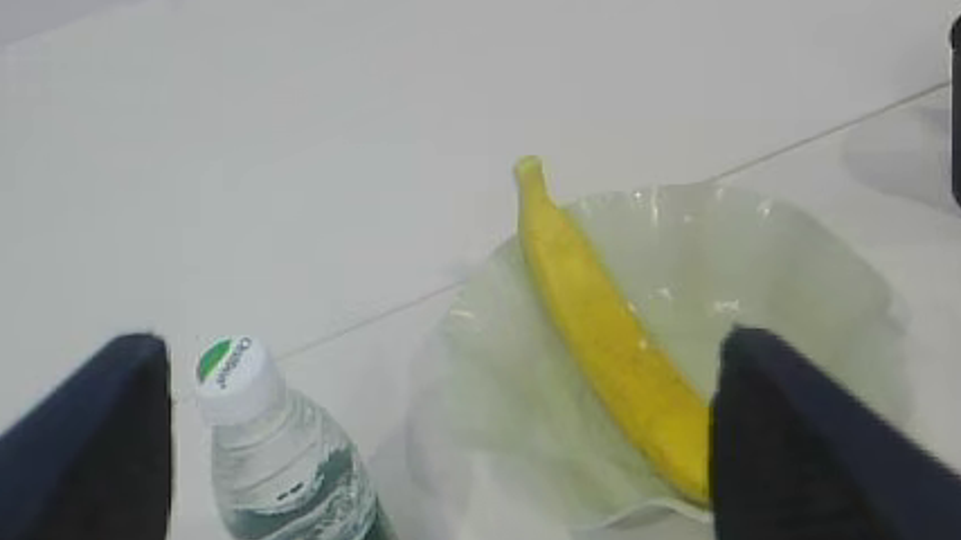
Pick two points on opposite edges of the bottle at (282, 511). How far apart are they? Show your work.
Actual span: about 5.7 cm
Opposite edges: (233, 536), (366, 470)
Apparent span = sqrt((366 - 233)^2 + (536 - 470)^2) = 148 px
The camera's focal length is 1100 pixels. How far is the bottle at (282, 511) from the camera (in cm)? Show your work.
Distance from the camera = focal length * actual span / apparent span = 1100 * 5.7 / 148 = 42.4 cm
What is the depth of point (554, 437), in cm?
55.4
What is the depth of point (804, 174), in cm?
67.3
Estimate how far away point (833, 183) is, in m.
0.66
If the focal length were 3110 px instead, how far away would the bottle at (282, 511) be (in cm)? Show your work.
Distance from the camera = focal length * actual span / apparent span = 3110 * 5.7 / 148 = 119.8 cm
